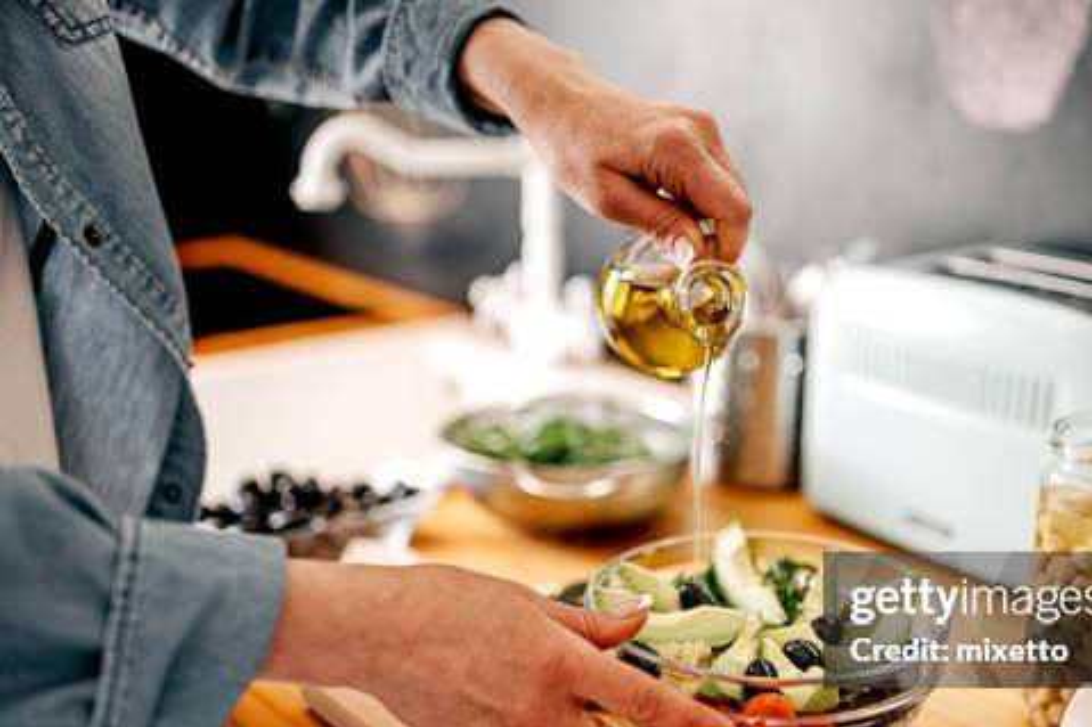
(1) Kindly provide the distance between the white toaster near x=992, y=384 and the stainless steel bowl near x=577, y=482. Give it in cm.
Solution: Approx. 30.9 cm.
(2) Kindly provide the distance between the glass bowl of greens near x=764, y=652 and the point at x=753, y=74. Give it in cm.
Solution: Approx. 74.9 cm.
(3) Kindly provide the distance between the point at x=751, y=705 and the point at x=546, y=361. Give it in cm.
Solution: Approx. 85.8 cm.
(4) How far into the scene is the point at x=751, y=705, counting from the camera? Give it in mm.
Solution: Approx. 1068 mm.
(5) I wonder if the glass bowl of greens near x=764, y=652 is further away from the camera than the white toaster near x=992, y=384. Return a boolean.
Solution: False
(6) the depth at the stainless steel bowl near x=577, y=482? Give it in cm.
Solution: Approx. 143.5 cm.
